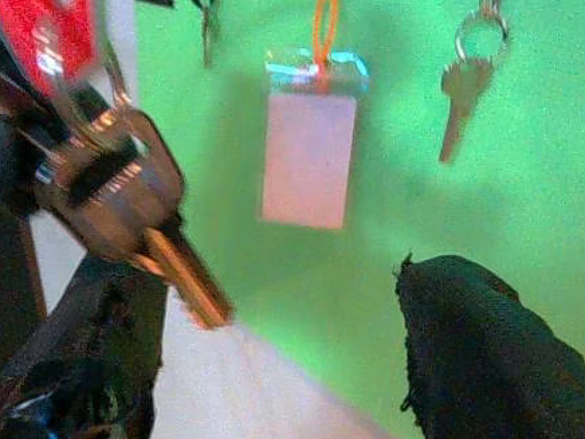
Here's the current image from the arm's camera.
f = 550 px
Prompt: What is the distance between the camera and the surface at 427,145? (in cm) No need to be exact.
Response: I'd estimate 26 cm.

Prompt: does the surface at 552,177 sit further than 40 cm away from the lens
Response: nope

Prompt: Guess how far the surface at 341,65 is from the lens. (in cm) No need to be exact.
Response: 28 cm or so.

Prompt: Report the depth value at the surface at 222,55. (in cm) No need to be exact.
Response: Looks like 33 cm.

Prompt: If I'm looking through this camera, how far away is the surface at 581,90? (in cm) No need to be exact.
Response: About 21 cm.

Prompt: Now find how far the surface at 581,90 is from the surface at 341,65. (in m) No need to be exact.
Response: roughly 0.11 m

